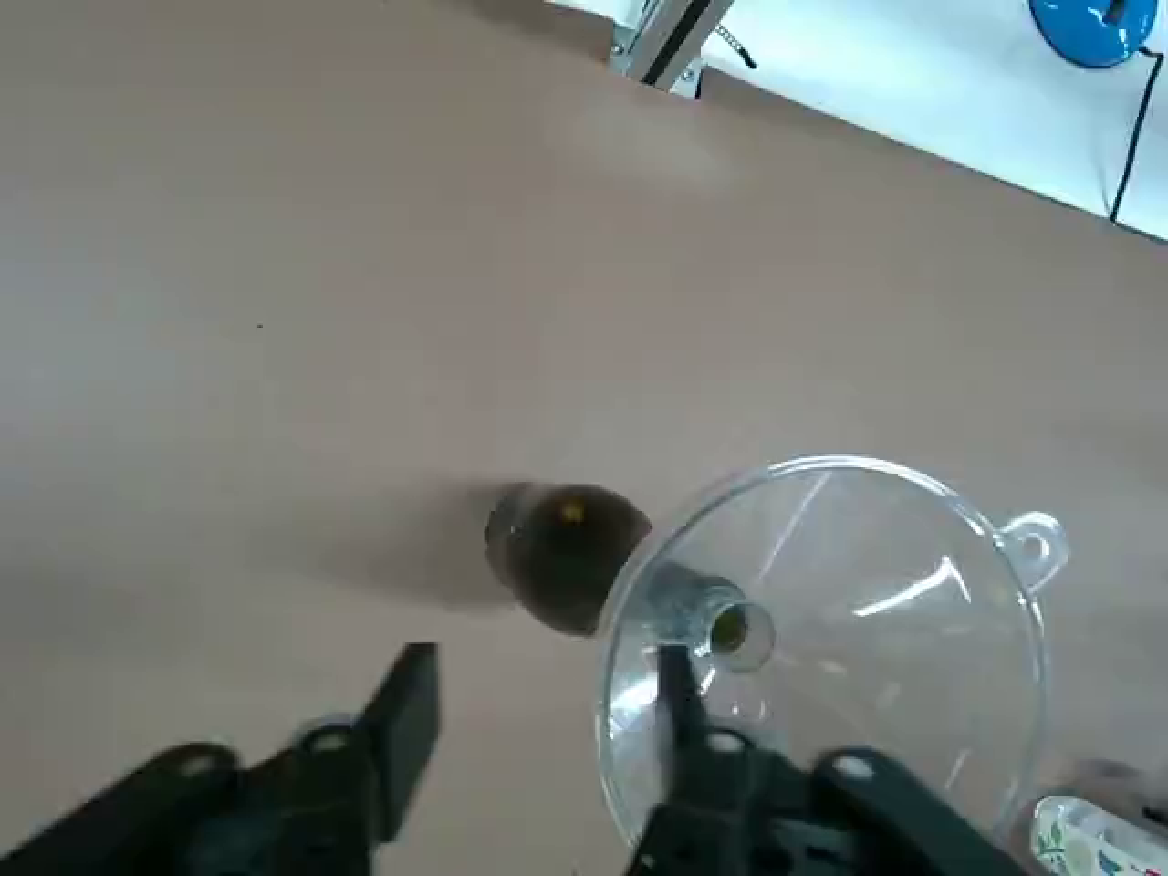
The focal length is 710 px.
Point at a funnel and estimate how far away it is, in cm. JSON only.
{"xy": [831, 632], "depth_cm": 22.9}
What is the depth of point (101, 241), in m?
0.454
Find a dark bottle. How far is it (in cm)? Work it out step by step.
Position in the image: (570, 552)
Edges: (524, 605), (589, 486)
Apparent span = sqrt((589 - 524)**2 + (605 - 486)**2) = 136 px
Actual span ~ 7.6 cm
Depth = focal length * actual span / apparent span = 710 * 7.6 / 136 = 39.7 cm
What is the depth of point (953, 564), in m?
0.167
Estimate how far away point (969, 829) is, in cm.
8.8
